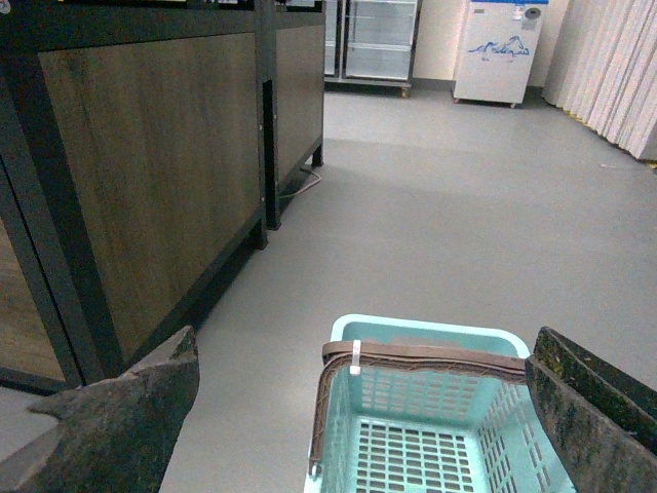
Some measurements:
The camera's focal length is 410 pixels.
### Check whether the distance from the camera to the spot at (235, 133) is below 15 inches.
No.

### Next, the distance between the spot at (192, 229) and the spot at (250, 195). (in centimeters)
~30.0 centimeters.

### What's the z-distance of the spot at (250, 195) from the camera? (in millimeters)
~1047 millimeters.

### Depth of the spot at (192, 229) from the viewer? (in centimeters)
~77.2 centimeters.

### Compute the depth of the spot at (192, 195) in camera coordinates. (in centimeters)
~75.5 centimeters.

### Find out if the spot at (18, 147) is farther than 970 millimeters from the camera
No.

